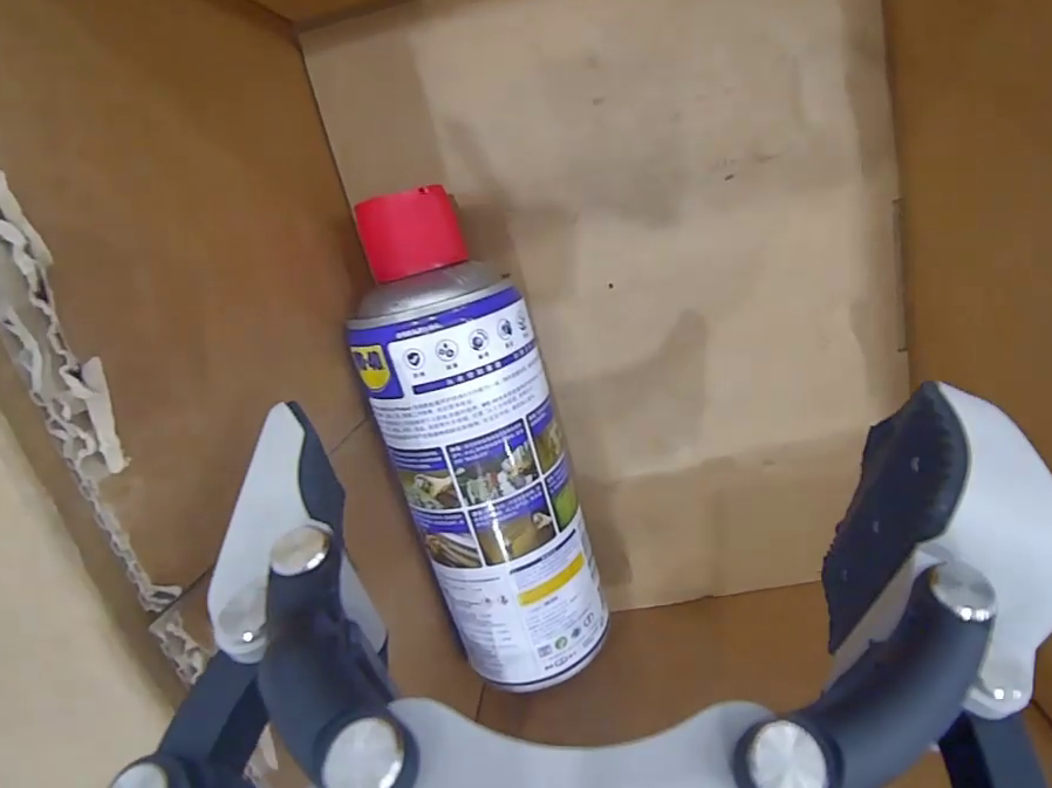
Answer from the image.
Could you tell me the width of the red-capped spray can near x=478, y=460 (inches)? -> approximately 2.5 in
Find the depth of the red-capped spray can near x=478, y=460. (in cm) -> approximately 19.1 cm
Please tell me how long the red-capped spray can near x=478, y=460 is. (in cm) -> approximately 19.3 cm
